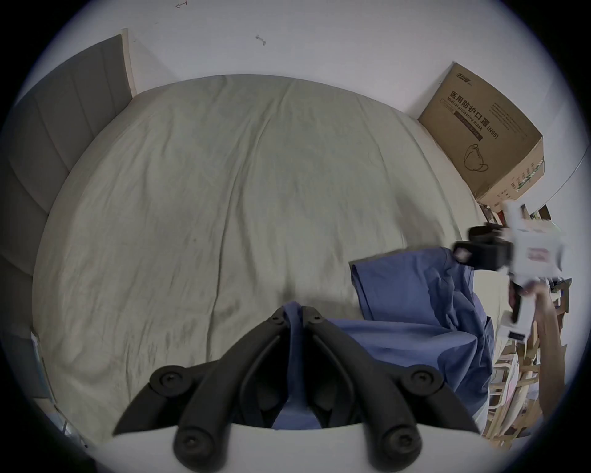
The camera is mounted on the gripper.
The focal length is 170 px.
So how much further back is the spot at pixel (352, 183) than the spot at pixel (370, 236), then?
I'd say 4.0 centimetres.
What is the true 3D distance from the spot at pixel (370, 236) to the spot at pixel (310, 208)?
Roughly 9.6 centimetres in a straight line.
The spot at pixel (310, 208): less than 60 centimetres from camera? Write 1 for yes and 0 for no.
1
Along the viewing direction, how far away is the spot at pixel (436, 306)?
Roughly 20.3 centimetres from the viewpoint.
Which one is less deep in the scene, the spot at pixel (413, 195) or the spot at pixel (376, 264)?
Looks like the spot at pixel (376, 264).
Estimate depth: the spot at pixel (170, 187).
Roughly 20.9 centimetres.
